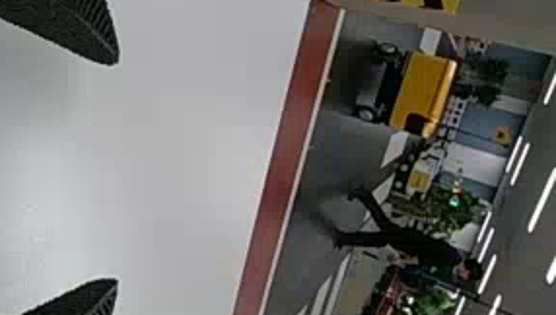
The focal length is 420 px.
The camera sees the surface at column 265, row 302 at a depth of 3.42 meters.
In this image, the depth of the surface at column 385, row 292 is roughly 9.78 meters.
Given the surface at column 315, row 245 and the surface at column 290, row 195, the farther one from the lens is the surface at column 315, row 245.
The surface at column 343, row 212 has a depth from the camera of 4.99 meters.
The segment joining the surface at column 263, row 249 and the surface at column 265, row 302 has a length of 0.69 meters.
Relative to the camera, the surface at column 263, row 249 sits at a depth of 2.98 meters.
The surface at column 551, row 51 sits 2.15 meters from the camera.
